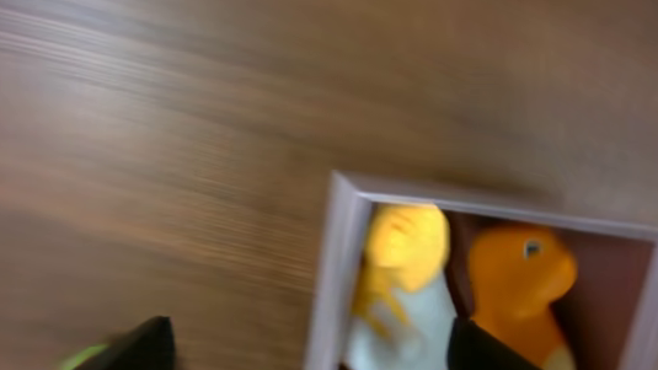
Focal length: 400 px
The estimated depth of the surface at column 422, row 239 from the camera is 22.5 centimetres.
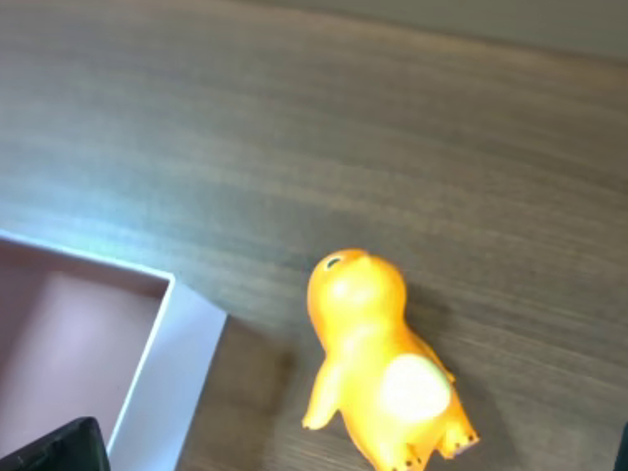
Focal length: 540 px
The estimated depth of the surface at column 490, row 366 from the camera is 34.3 centimetres.
